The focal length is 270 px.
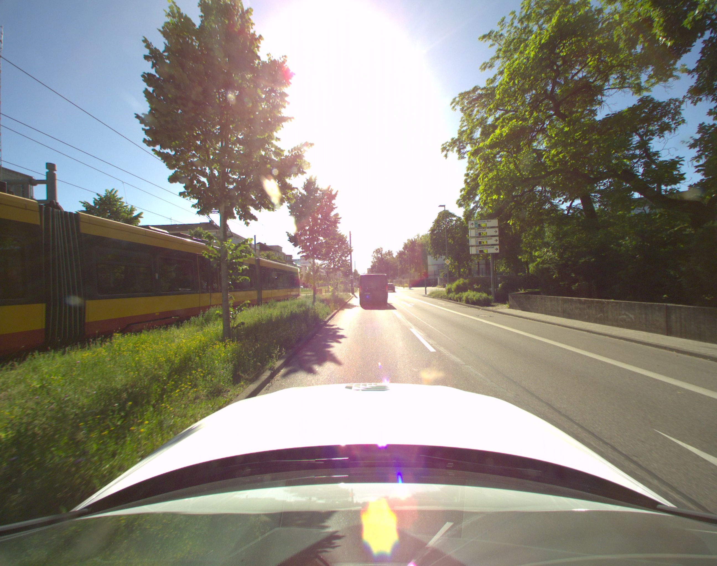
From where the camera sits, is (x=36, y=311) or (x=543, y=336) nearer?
(x=36, y=311)

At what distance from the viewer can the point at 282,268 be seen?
22.2m

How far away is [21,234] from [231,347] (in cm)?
479

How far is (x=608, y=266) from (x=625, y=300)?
148 centimetres

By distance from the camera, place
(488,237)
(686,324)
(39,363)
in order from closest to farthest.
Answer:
(39,363)
(686,324)
(488,237)

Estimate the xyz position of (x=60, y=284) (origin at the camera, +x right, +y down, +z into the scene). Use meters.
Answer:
(-6.64, 0.07, 5.89)

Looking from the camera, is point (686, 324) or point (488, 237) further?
point (488, 237)

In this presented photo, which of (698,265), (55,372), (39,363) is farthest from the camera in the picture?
(698,265)

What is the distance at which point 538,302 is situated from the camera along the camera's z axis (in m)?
11.6

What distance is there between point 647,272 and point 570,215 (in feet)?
32.6

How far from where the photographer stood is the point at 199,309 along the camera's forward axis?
424 inches

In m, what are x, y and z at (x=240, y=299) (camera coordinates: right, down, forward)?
(-6.60, 0.97, 14.41)

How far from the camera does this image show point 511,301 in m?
13.8

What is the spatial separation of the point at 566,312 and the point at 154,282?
47.8ft

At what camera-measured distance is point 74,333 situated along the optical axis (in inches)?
240

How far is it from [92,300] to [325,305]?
9.65 metres

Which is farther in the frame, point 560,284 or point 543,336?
point 560,284

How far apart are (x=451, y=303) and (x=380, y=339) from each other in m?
13.4

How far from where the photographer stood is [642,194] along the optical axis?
38.6ft

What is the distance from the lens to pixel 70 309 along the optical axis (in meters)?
6.03

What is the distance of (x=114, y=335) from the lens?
679cm

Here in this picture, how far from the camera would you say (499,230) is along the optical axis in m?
19.1

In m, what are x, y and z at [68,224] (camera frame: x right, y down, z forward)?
(-6.71, -1.28, 6.10)
